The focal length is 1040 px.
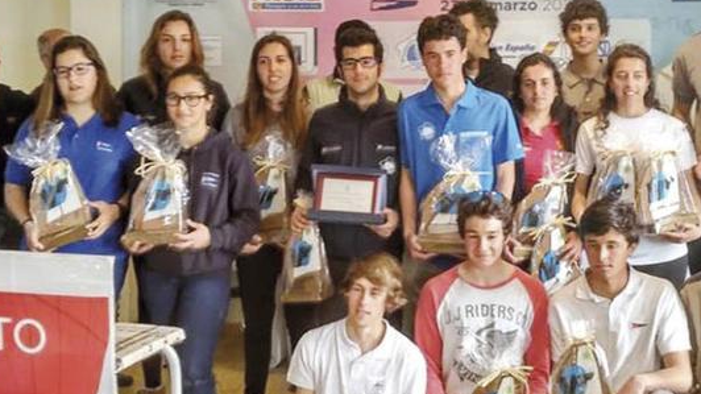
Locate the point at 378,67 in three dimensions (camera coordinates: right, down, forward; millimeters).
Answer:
(96, -435, 3520)

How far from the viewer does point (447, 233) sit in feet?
10.6

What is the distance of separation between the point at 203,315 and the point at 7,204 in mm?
814

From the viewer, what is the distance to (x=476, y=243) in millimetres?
2967

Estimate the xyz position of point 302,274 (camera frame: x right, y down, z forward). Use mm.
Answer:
(-159, 260, 3530)

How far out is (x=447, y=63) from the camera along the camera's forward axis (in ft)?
10.8

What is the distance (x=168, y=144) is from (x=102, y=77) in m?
0.39

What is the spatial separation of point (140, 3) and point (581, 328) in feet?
10.1

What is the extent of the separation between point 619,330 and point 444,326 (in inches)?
19.5

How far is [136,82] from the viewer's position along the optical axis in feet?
12.8

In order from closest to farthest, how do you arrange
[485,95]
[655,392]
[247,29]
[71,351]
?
[71,351]
[655,392]
[485,95]
[247,29]

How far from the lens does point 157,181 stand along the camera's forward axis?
10.7ft

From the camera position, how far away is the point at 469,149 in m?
3.25

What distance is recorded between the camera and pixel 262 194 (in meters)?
3.63

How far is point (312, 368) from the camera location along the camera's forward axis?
9.47ft

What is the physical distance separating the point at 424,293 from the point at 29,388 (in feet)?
3.93

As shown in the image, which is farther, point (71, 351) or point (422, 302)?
point (422, 302)

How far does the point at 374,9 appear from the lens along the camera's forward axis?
16.4 feet

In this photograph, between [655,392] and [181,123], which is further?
[181,123]

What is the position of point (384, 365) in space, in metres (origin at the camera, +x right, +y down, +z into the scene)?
(0.09, 0.46, 2.85)

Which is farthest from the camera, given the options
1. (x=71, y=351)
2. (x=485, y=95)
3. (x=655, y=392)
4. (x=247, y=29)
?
(x=247, y=29)

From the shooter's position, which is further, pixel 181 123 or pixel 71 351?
pixel 181 123

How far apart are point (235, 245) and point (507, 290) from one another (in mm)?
895
